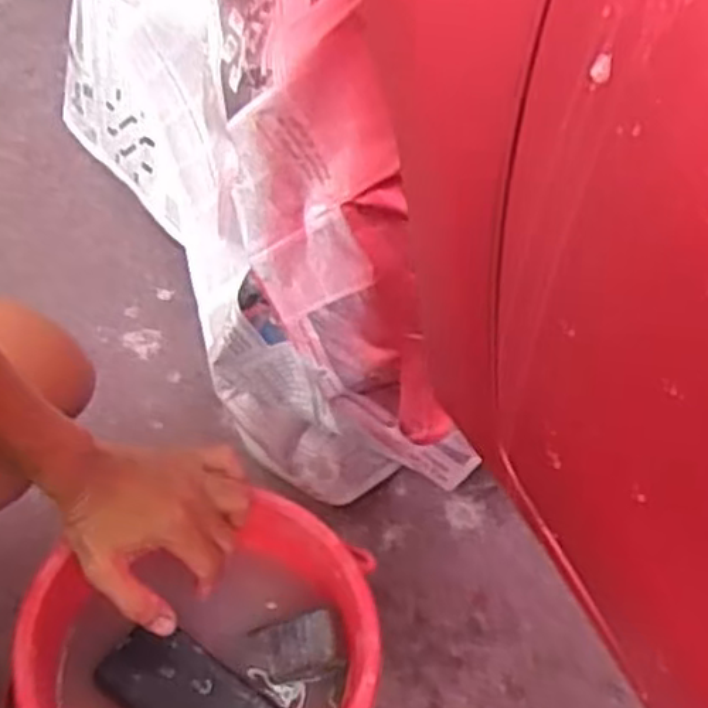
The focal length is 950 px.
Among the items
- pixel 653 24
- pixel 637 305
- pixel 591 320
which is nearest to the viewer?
pixel 653 24

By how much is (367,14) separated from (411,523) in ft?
1.69

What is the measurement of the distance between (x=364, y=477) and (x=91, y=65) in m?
0.61

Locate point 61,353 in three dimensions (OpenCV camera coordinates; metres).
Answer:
(-0.224, -0.001, 0.722)

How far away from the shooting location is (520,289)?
0.60 meters

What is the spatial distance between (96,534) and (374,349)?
298 millimetres

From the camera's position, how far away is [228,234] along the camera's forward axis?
103.4cm

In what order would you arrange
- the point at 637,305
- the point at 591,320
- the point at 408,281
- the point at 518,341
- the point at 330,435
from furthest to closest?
1. the point at 330,435
2. the point at 408,281
3. the point at 518,341
4. the point at 591,320
5. the point at 637,305

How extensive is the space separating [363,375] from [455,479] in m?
0.17

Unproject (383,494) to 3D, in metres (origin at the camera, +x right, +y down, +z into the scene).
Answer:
(0.030, 0.147, 0.990)

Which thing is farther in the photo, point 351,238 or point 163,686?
point 351,238

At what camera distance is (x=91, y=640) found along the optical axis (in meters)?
0.69

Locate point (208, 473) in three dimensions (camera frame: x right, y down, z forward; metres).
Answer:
(-0.107, 0.089, 0.697)

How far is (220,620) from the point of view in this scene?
2.353 feet

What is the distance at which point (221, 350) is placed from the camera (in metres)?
1.00

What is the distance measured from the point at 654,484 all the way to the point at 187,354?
2.237 ft

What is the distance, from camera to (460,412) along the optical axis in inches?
29.85

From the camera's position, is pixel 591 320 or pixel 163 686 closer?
pixel 591 320

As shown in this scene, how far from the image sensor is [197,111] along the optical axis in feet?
3.40

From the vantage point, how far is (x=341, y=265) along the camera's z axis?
816mm

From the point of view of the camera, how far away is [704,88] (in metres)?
0.39

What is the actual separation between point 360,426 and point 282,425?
0.14m

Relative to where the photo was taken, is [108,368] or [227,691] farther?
[108,368]
